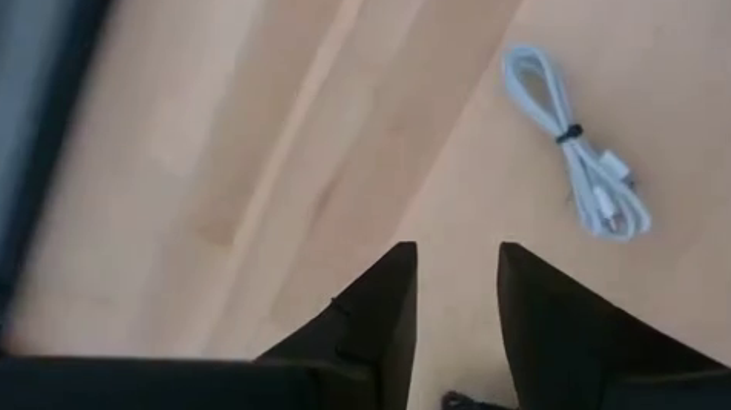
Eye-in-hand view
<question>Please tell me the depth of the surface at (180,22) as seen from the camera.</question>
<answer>Roughly 33.3 centimetres.</answer>
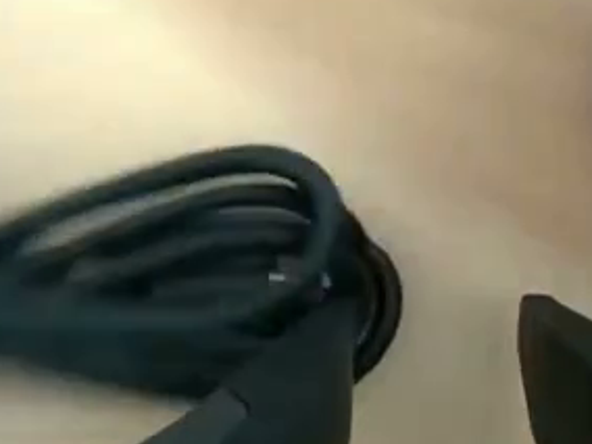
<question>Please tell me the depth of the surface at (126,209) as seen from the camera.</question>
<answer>Roughly 12.1 centimetres.</answer>
